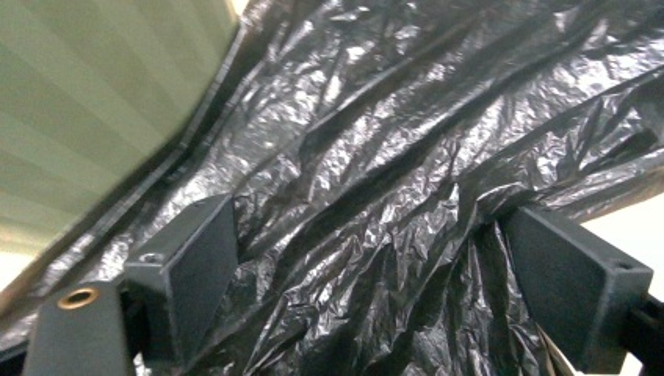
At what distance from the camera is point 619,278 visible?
6.0 cm

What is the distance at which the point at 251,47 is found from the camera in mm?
150

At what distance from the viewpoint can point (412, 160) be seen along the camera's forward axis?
104 millimetres
